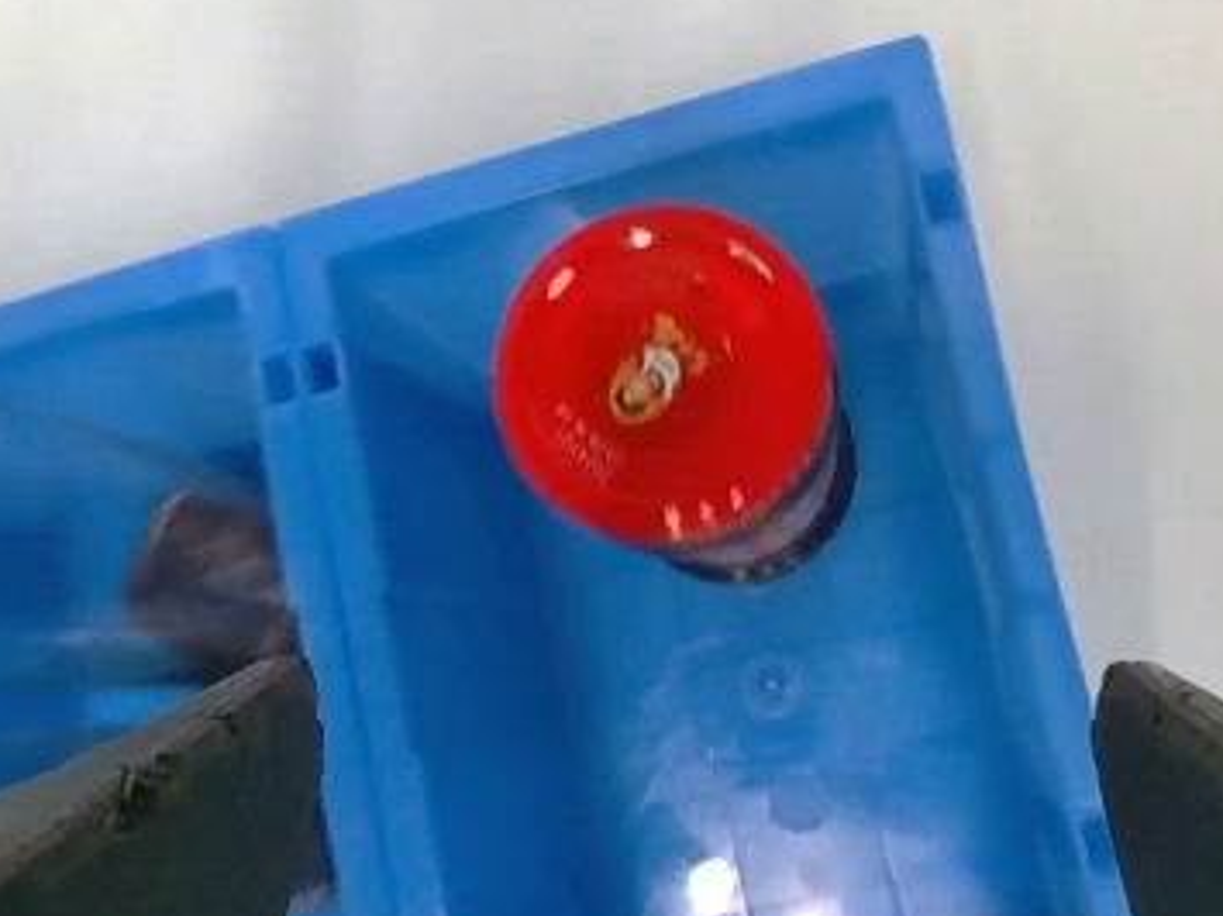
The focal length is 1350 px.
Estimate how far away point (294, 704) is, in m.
0.143
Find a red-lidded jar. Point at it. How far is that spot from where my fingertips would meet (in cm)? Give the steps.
Where the fingertips would meet: at (704, 688), depth ≈ 14.9 cm
Red-lidded jar: at (666, 373), depth ≈ 25.8 cm
Forward = object depth − fingertip depth = 25.8 − 14.9 = 10.9 cm
Right of the fingertips ≈ -0.8 cm
Down from the fingertips ≈ -4.8 cm
Straight-line distance = √(forward² + right² + down²) = √(10.9² + (-0.8)² + (-4.8)²) = 11.9 cm
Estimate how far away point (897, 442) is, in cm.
38.5
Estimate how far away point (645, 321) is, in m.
0.259
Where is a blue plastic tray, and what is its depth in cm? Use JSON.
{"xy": [725, 872], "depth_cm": 38.0}
